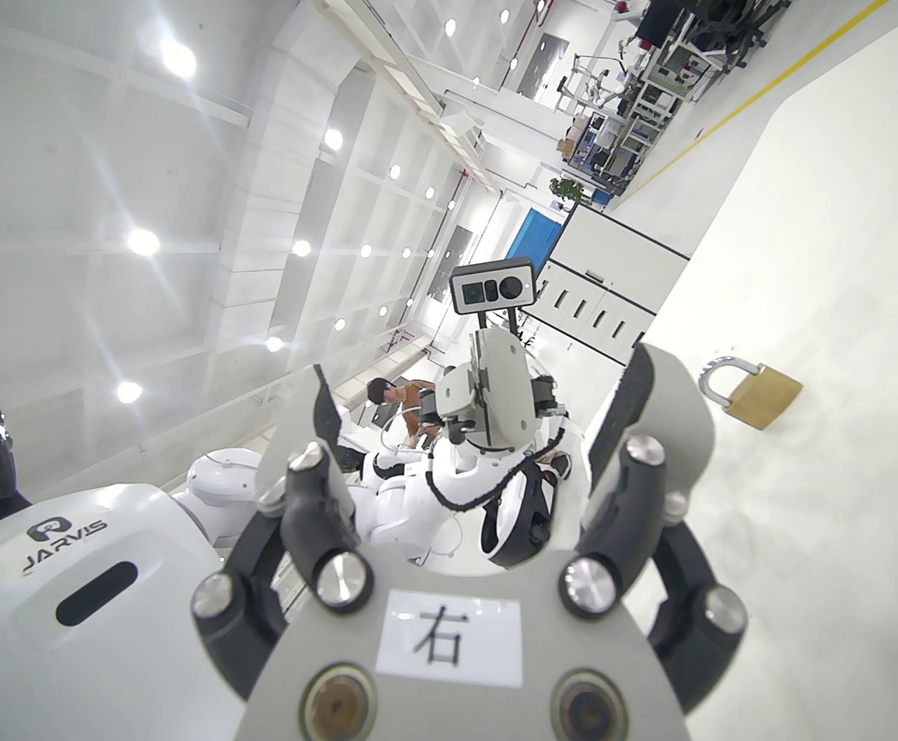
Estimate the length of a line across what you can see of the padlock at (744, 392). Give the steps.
Actual size ~ 4.2 cm
Opposite edges: (733, 416), (759, 364)
Apparent size = sqrt((759 - 733)**2 + (416 - 364)**2) = 58 px
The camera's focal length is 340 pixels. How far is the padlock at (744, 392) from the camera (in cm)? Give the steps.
Distance from the camera = focal length * actual size / apparent size = 340 * 4.2 / 58 = 24.6 cm
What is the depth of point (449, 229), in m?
6.214
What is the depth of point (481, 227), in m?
6.126
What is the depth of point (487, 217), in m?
6.071
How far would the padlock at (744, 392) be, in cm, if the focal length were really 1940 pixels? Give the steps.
Distance from the camera = focal length * actual size / apparent size = 1940 * 4.2 / 58 = 140.5 cm
